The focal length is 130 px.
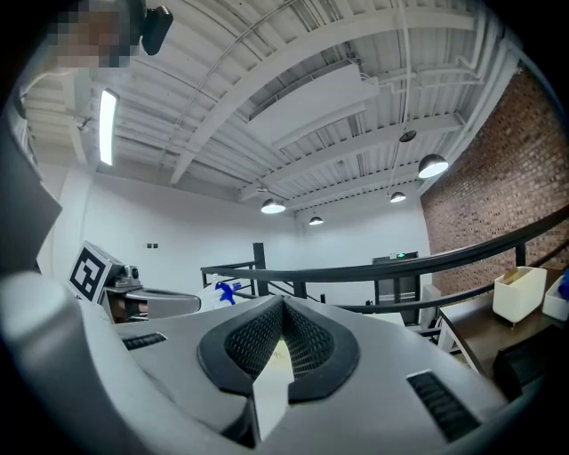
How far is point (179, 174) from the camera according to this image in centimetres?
228.8

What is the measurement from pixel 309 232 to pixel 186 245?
493.5 cm

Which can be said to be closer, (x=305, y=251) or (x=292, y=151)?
(x=292, y=151)

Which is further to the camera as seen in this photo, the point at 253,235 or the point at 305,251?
the point at 305,251

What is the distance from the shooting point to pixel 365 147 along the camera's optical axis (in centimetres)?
211.6

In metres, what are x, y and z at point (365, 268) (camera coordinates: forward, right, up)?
(0.687, 0.466, -0.249)

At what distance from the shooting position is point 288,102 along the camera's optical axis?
1.285 m

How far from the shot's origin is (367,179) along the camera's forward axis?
3.731 m

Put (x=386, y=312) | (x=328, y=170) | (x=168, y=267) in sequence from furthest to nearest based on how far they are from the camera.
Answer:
1. (x=328, y=170)
2. (x=168, y=267)
3. (x=386, y=312)

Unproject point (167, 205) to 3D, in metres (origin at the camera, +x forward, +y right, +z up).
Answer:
(2.359, -2.552, 0.434)

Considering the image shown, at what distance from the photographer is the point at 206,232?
2992 mm

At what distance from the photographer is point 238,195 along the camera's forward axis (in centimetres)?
390.4

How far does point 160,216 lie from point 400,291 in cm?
854.3

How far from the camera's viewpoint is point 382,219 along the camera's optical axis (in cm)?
463.6

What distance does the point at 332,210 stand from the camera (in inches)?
225.01

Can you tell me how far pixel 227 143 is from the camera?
84.70 inches

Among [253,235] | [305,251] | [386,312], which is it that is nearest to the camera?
[386,312]

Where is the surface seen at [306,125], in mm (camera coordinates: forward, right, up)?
(1753, 323, 1519)

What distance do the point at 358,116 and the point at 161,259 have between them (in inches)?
180.04

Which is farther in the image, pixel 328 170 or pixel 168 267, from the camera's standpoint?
pixel 328 170

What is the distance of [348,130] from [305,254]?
5.223 meters

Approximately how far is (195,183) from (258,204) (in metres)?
2.099

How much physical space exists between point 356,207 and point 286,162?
3.767 m
